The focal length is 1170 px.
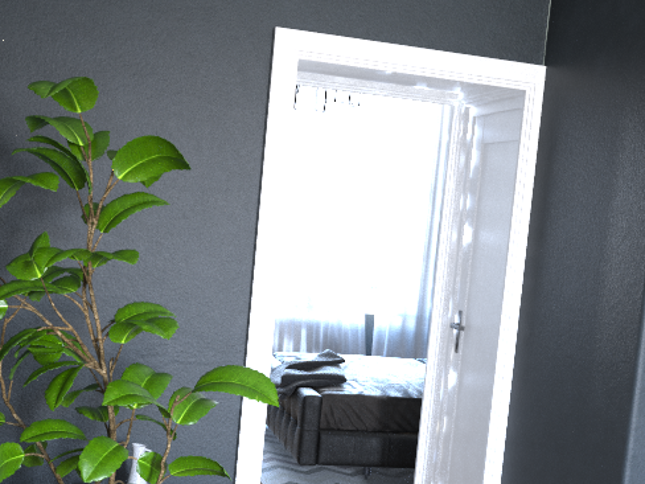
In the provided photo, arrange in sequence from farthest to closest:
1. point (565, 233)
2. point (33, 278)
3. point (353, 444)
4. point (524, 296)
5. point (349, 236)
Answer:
point (349, 236) > point (353, 444) > point (524, 296) > point (565, 233) > point (33, 278)

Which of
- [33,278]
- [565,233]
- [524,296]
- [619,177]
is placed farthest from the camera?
[524,296]

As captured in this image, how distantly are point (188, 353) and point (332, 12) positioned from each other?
4.80 feet

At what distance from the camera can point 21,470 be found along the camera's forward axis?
4559 millimetres

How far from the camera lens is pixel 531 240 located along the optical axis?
485 cm

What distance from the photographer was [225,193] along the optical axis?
4672mm

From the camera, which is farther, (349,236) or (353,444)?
(349,236)

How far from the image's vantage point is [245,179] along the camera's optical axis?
469cm

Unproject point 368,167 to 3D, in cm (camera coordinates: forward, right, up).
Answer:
(947, 37, 59)

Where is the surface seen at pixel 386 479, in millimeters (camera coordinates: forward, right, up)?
(7080, 390, -1451)

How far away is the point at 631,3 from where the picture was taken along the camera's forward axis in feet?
13.7

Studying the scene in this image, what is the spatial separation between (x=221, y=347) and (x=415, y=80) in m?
1.62

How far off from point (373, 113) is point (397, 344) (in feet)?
6.17

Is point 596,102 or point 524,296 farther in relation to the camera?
point 524,296

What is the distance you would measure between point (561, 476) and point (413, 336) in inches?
208

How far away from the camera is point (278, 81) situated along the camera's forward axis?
4663mm

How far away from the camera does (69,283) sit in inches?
143

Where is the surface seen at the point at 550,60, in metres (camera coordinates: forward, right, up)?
(4.85, 0.94, 0.75)

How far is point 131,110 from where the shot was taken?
4589 mm

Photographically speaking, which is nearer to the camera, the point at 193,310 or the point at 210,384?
the point at 210,384

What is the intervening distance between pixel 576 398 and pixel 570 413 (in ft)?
0.25

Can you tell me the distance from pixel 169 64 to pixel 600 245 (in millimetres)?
1777

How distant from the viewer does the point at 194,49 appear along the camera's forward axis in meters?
4.63
